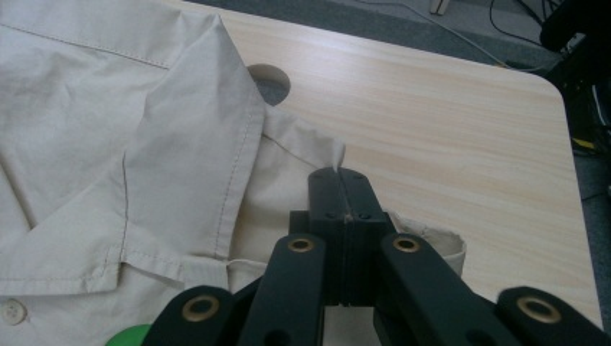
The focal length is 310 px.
[request] From where this photo was taken, how far away is pixel 502,274? (in centimeters) No need to be exact. Return JSON.
[reply] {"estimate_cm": 19}
[request] What's the straight distance from pixel 330,116 over to pixel 578,150? (in centimeters) No need to be exact. Return JSON.
[reply] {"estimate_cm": 122}
[request] what's the real distance pixel 554,43 to pixel 502,274
(in centimeters) No need to be exact. Return JSON.
[reply] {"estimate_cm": 118}
[request] Judging by depth only, is pixel 405,92 nearer to the viewer than pixel 594,309? Return JSON.
[reply] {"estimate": false}
[request] Report the depth value at pixel 525,250. (in centimeters) No need to be exact. Return JSON.
[reply] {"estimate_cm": 20}
[request] Does pixel 578,150 appear closer to the camera than pixel 330,116 in this picture? Return JSON.
[reply] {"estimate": false}
[request] distance pixel 405,92 and pixel 594,309
(in centimeters) No need to be exact. Return JSON.
[reply] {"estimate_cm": 19}
